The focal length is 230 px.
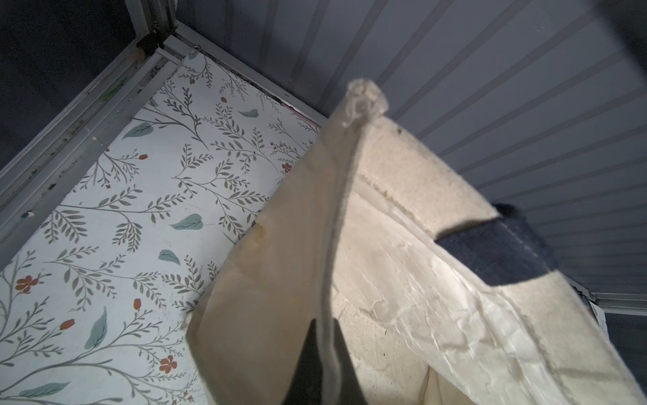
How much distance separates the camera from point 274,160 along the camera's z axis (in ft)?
1.10

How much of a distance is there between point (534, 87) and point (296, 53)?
1.026 feet

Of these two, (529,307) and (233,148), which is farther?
(233,148)

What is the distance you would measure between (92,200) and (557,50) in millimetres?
511

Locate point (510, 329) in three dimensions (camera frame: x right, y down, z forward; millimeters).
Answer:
(117, 75, 142)

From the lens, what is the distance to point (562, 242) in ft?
1.66

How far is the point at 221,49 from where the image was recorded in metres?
0.37

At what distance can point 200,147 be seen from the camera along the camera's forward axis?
0.972 ft

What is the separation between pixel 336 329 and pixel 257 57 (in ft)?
1.32

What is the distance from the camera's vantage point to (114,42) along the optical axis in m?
0.31

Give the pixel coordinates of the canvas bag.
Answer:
(403, 281)

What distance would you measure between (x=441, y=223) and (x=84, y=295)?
12.30 inches

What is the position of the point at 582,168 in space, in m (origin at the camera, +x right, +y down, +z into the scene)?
(0.393, -0.047, 0.344)

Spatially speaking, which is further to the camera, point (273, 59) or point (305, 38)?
point (273, 59)

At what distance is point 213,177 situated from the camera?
0.961ft

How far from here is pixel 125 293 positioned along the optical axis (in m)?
0.23

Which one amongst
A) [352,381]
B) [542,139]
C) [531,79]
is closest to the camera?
[352,381]

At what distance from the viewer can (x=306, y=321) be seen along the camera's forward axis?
171mm
